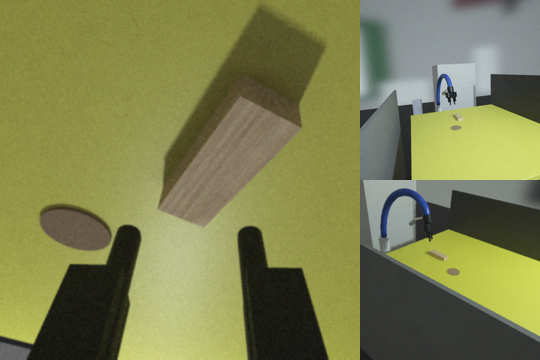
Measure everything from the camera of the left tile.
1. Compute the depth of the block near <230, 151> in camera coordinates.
roughly 27.1 centimetres
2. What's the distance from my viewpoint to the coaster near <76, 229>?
roughly 44.2 centimetres
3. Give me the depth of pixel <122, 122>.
roughly 30.4 centimetres
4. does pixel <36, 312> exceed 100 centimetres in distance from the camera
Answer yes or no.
no
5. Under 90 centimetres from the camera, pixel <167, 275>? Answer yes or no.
yes
